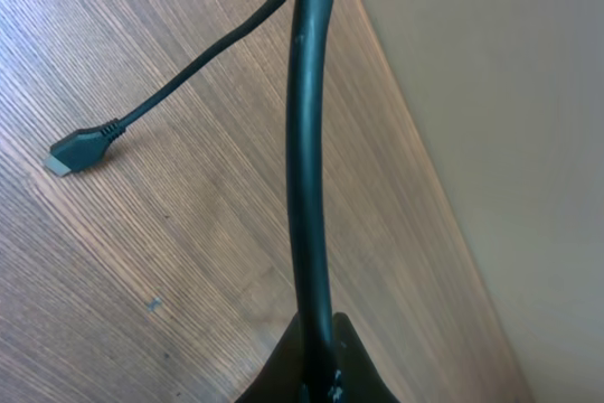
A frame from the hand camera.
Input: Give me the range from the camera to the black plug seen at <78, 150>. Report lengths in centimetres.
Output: Somewhere near 22.6cm.
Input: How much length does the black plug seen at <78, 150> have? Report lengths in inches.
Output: I'd guess 2.0in.
